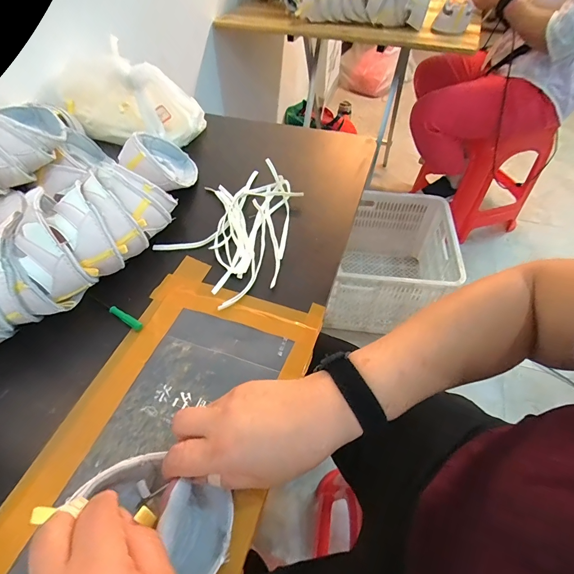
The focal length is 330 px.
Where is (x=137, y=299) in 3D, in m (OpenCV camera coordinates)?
(-0.184, 0.015, 0.412)

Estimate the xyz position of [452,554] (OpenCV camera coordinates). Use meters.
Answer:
(0.123, 0.199, 0.249)

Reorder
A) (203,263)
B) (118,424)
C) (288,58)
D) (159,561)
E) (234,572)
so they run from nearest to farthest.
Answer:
(159,561)
(234,572)
(118,424)
(203,263)
(288,58)

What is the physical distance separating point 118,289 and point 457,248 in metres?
0.988

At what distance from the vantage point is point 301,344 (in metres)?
0.370

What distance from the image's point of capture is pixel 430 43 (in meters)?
0.969

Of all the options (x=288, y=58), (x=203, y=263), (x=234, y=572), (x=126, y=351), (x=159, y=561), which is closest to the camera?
(x=159, y=561)

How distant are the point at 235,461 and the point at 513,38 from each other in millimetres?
1638

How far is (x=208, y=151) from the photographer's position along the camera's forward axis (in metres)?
0.707

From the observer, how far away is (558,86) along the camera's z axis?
1.090 meters

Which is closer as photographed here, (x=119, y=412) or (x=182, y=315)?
(x=119, y=412)

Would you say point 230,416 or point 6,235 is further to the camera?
point 6,235

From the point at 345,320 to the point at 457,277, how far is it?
406 mm

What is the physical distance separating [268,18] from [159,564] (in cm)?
141.8

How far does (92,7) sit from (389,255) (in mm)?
1392

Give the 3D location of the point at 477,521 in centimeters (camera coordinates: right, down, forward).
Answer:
(13.5, 16.6, 23.8)

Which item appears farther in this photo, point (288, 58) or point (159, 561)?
point (288, 58)

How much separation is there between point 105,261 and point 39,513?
0.243 metres

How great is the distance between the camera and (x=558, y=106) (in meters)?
1.163

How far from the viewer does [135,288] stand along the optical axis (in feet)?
1.386

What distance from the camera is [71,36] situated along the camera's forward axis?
3.834 feet

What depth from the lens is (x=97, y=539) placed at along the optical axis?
0.189 m

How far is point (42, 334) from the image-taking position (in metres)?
0.382
